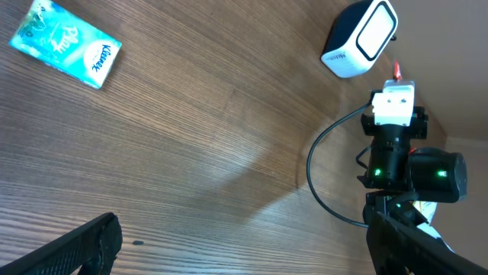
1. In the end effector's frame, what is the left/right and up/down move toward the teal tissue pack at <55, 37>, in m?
It's 0.170 m to the left and 0.057 m up.
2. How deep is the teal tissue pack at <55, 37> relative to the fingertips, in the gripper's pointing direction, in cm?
16.6 cm in the pointing direction.
